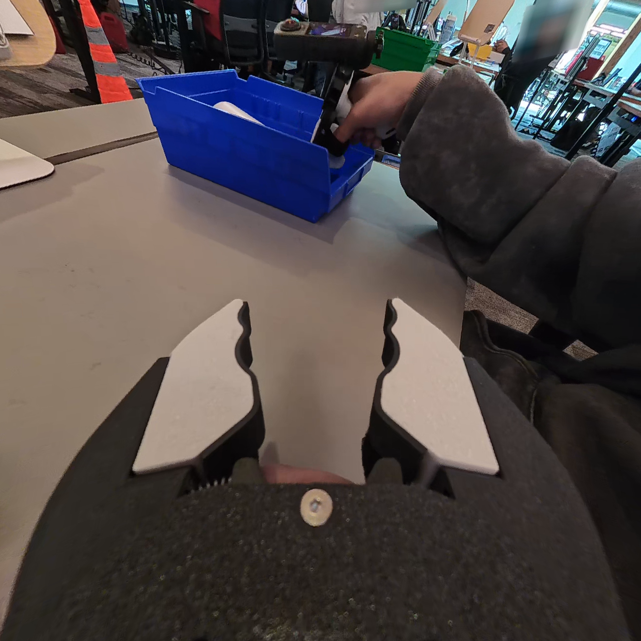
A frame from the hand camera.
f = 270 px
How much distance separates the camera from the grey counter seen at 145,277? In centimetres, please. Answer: 27.3 centimetres
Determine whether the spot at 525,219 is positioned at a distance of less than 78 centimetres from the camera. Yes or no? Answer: yes
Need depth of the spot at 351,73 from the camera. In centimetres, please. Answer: 33.1 centimetres
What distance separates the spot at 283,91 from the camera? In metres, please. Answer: 0.468 metres
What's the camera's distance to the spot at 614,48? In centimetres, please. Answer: 401.6 centimetres
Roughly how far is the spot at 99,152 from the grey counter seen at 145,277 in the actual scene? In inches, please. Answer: 12.2 inches
